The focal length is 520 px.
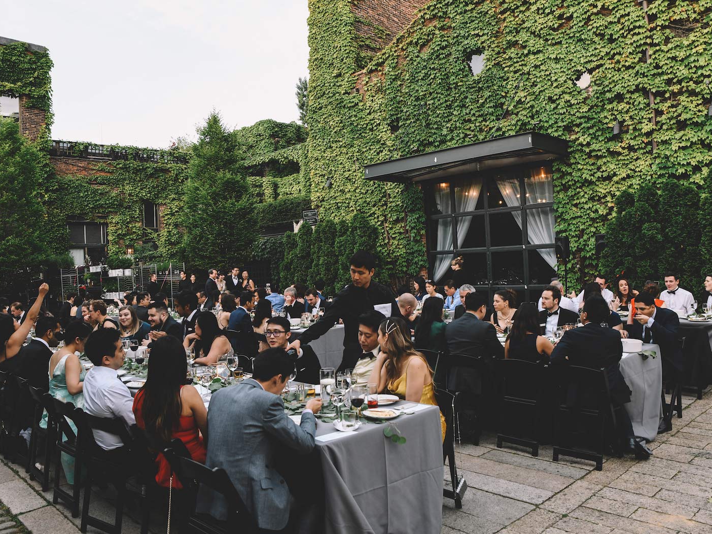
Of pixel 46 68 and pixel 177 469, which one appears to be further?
pixel 46 68

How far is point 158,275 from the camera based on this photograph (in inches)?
907

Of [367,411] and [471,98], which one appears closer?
[367,411]

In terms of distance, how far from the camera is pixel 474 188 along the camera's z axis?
14630 millimetres

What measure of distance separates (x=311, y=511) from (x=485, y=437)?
3227 mm

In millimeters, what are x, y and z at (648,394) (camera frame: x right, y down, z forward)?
(2986, 1303, 5321)

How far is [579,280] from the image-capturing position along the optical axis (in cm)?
1264

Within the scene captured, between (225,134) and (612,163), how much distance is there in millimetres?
16254

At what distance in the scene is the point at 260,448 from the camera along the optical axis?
280 centimetres

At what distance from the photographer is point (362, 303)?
5.22 metres

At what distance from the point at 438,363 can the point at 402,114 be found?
1184 cm

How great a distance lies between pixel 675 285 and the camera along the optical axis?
28.3ft

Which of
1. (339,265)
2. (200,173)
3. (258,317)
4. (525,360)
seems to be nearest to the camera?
(525,360)

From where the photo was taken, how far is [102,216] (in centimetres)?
2385

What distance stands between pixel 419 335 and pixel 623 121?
895 cm

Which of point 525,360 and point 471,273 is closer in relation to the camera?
point 525,360

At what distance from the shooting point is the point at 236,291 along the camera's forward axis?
1250 centimetres

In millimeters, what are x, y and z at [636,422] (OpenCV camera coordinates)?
(2821, 1560, 5244)

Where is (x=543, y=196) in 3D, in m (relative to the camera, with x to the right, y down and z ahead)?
(4.79, -1.80, 13.27)

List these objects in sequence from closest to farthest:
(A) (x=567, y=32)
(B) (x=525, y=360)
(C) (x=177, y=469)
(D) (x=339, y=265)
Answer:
(C) (x=177, y=469) < (B) (x=525, y=360) < (A) (x=567, y=32) < (D) (x=339, y=265)

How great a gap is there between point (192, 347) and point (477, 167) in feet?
32.2

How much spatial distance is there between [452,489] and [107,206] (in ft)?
77.8

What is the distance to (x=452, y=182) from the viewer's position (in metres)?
15.0
